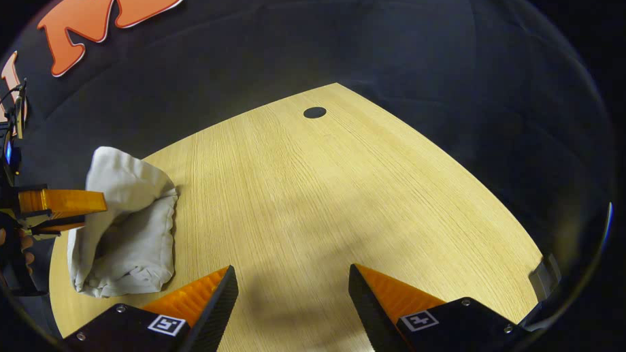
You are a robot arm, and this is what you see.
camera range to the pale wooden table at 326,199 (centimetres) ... 30.9
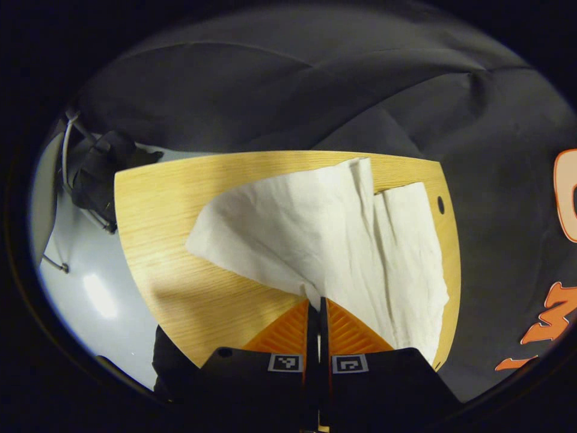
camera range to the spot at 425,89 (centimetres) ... 32.4
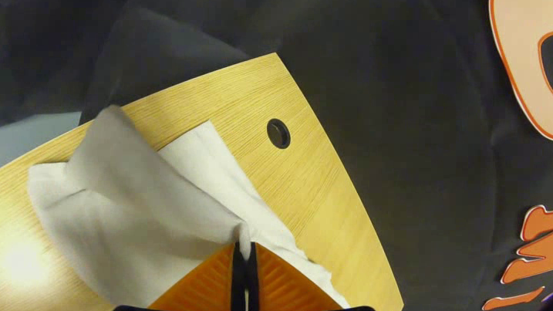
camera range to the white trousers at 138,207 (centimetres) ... 19.3
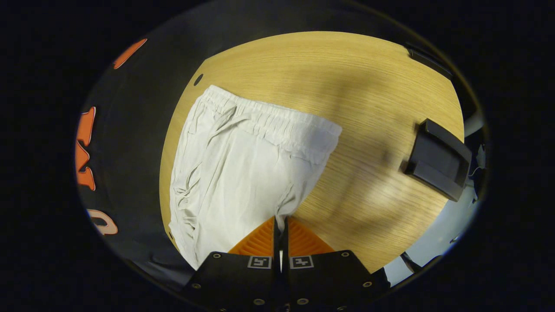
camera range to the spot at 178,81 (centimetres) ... 36.7
